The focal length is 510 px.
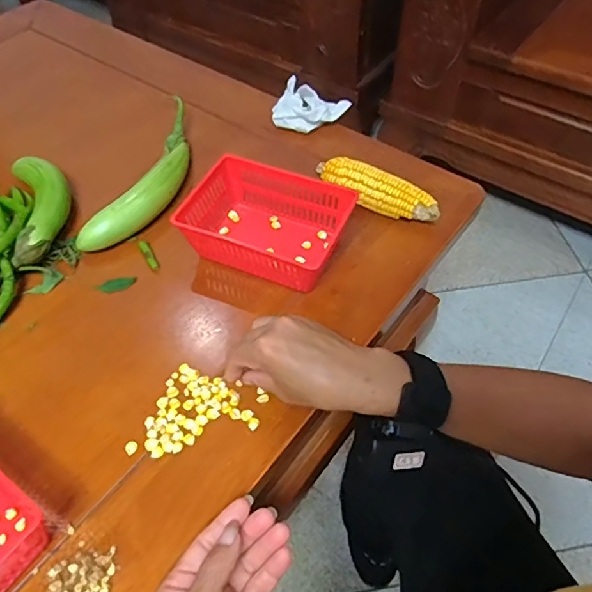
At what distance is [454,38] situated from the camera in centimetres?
106.6

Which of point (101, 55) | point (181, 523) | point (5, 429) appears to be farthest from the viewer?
point (101, 55)

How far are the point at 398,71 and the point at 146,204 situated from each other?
87.7cm

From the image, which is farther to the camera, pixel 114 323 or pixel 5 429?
pixel 114 323

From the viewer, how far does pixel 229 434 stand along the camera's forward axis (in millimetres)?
418

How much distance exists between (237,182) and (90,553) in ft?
1.236

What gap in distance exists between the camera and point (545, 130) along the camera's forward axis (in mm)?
1108

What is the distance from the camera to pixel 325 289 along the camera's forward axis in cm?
50.4

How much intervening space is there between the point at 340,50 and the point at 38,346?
105.7 cm

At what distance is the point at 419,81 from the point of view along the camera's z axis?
1.189 m

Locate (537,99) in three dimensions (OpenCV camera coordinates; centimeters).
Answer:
(50.9, -41.5, 107.1)

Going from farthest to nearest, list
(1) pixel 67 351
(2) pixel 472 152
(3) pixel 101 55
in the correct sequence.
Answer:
(2) pixel 472 152 > (3) pixel 101 55 > (1) pixel 67 351

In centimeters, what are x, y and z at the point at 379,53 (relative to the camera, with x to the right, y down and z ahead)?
(19.6, -57.1, 119.6)

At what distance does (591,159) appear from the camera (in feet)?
3.588

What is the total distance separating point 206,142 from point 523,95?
77.5 cm

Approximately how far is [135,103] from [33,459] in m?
0.495

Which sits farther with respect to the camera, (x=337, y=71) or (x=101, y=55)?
(x=337, y=71)

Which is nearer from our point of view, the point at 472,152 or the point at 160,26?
the point at 472,152

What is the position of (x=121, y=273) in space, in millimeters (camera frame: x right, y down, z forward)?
(-180, -23, 525)

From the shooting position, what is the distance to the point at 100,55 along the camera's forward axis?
75.6 centimetres

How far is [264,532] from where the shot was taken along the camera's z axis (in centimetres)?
35.4

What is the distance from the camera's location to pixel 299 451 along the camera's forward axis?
625 millimetres

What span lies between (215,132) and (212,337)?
0.319 metres
